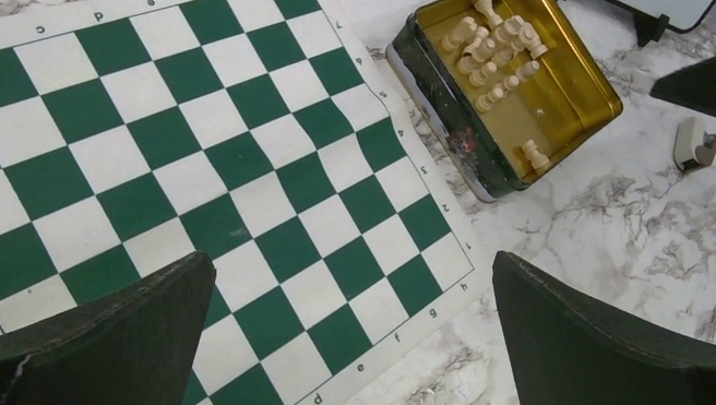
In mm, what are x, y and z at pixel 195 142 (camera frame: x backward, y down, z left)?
(-337, -42, 114)

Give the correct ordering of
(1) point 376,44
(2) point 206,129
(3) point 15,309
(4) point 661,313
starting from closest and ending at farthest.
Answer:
(3) point 15,309 < (2) point 206,129 < (1) point 376,44 < (4) point 661,313

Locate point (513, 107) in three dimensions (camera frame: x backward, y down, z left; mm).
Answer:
(-459, -93, -153)

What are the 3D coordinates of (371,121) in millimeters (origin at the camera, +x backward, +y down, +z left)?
(-392, -67, -12)

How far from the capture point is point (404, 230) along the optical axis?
14.98 inches

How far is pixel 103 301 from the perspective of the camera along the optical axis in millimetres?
103

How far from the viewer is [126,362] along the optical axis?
3.83 inches

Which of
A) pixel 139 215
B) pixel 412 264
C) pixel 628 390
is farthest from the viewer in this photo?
pixel 412 264

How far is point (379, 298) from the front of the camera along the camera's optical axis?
0.358 m

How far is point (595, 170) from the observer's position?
1.589 feet

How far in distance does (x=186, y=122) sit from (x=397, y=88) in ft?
0.596

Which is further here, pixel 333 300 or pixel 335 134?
pixel 335 134

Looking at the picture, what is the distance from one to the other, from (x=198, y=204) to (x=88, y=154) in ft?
0.244

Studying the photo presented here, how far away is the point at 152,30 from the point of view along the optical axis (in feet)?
1.138

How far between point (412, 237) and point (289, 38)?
190mm

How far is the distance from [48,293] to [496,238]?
333 mm

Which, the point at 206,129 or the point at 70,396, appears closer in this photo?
the point at 70,396

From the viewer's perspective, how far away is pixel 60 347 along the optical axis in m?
0.078

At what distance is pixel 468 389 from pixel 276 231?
0.194 m

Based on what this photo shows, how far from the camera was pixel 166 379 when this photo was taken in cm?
11.6

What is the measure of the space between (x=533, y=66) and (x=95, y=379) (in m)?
0.426

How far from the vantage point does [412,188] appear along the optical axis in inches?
15.50

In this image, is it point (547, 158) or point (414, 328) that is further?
point (547, 158)
